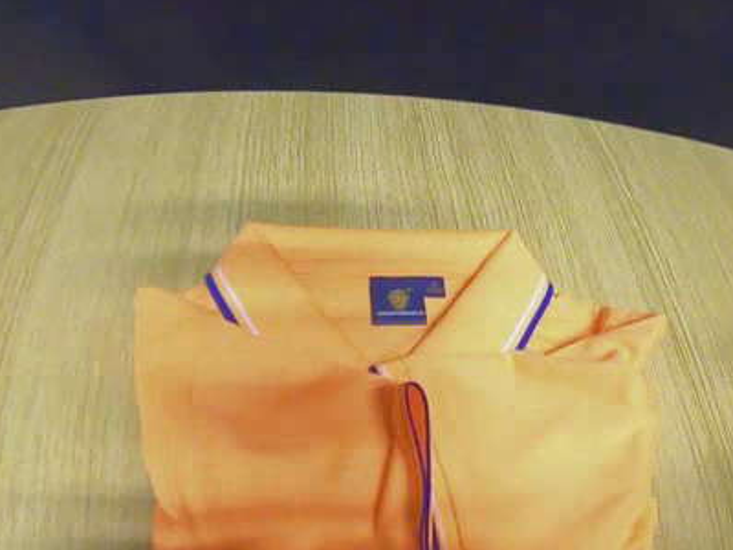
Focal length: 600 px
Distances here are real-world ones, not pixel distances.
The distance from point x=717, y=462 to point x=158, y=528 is 266 millimeters.
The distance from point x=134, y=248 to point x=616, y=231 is 288 millimeters.
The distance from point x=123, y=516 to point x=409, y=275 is 194 millimeters.
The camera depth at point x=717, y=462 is 242 millimeters.
